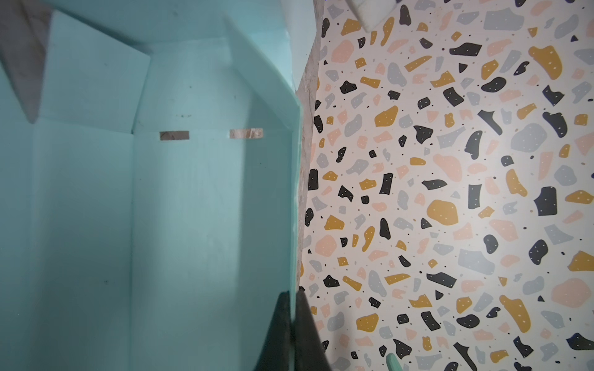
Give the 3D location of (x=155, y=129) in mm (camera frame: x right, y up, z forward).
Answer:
(-80, 29, 123)

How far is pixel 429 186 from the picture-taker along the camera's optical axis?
0.505 m

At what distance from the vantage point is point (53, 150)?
0.095 meters

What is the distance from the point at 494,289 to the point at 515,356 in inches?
5.42

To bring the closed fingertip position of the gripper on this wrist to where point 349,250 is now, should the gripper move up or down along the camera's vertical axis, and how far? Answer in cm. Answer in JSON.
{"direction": "down", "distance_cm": 12.0}

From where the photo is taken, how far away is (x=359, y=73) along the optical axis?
1.818 feet

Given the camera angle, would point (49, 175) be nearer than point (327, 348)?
Yes

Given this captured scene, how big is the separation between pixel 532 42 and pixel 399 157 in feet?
1.096

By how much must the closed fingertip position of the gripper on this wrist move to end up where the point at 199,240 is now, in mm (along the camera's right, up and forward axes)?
(-52, 19, 26)

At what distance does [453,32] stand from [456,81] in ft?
0.352

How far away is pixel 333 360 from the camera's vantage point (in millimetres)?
571

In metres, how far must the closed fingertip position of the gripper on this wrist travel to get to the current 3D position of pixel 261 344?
0.035

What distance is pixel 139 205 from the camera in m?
0.128

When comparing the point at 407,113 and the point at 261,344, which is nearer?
the point at 261,344

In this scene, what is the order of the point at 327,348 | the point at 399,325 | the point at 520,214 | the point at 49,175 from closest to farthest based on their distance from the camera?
the point at 49,175 → the point at 520,214 → the point at 399,325 → the point at 327,348

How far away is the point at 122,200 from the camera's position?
4.88 inches

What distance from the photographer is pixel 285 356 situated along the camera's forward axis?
61 mm

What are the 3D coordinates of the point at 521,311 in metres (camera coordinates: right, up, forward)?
(0.499, -0.260, 0.453)

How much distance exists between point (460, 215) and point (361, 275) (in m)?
0.271

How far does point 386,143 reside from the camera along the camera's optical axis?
0.535m

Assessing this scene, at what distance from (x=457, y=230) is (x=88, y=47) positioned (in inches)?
25.22

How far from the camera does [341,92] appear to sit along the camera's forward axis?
1.866 ft

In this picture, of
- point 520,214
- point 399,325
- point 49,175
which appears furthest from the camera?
point 399,325

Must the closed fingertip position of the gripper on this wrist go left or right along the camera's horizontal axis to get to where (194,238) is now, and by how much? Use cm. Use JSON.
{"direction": "left", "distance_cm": 5.5}

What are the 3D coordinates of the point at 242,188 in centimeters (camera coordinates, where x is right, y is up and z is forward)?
(-2.7, -0.3, 11.5)

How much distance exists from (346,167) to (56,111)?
0.535 m

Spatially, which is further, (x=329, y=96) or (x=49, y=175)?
(x=329, y=96)
